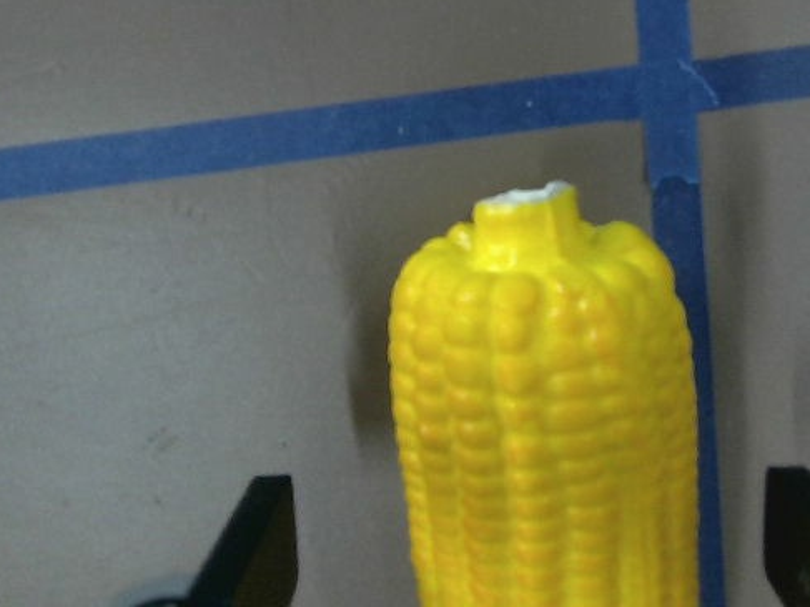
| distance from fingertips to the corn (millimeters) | 60 |
